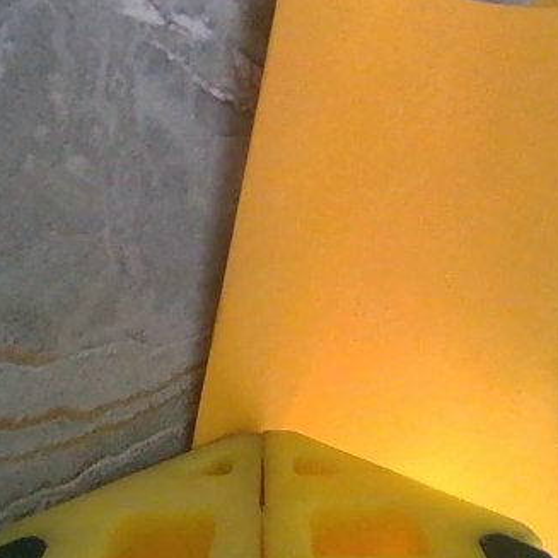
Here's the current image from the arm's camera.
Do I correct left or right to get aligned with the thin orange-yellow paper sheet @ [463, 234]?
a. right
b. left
a. right
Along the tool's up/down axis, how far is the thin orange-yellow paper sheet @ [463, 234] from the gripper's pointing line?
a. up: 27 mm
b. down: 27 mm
a. up: 27 mm
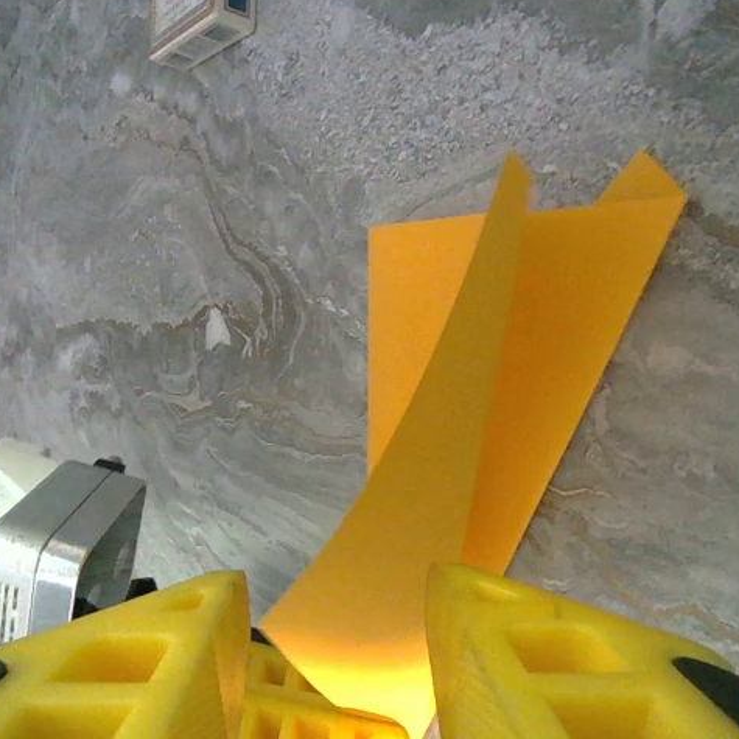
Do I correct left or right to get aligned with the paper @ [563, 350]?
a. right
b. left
a. right
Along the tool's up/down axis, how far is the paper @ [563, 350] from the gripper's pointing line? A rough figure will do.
Up: 18 mm
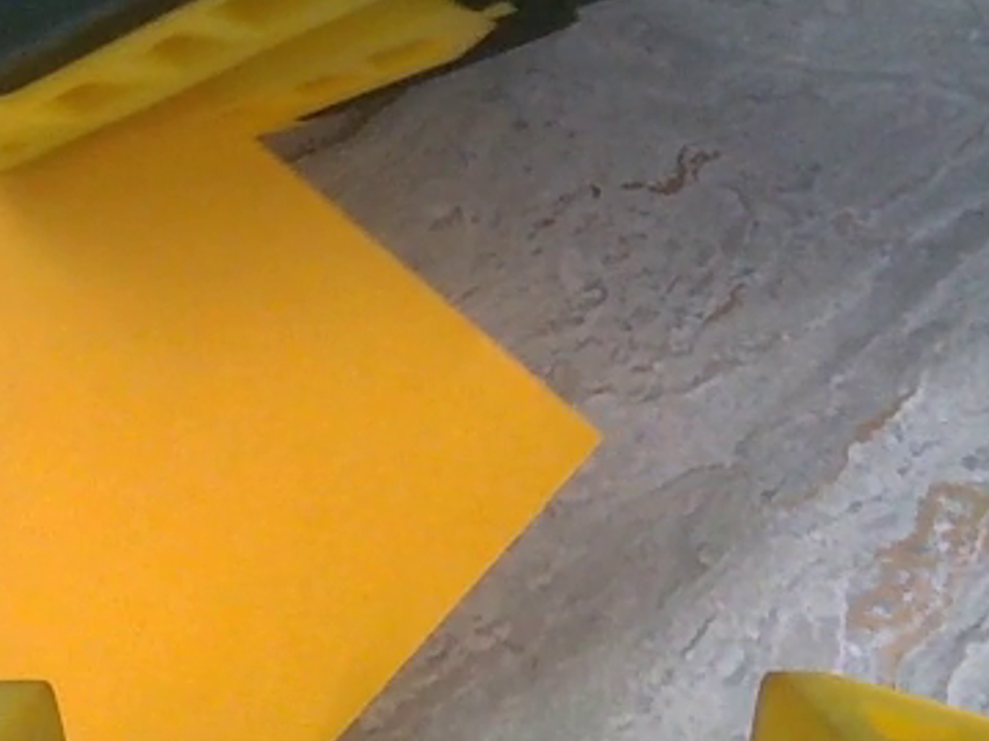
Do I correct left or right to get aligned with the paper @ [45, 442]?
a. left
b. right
a. left
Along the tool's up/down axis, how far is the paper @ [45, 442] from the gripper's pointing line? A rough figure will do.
Up: 3 mm
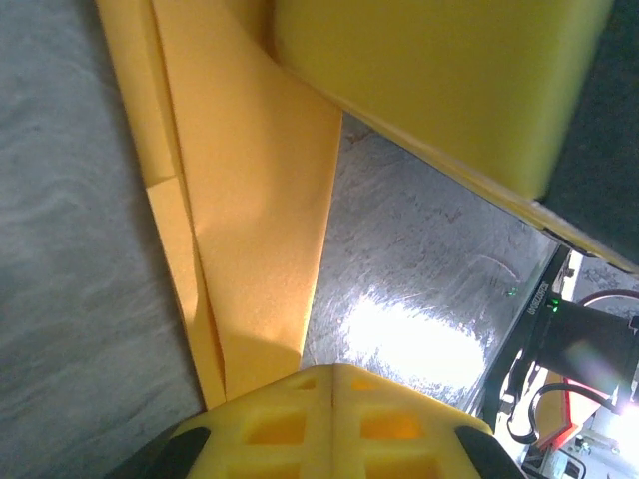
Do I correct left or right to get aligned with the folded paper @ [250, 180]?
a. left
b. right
a. left
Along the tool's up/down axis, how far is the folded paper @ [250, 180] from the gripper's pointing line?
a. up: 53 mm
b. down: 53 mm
a. up: 53 mm
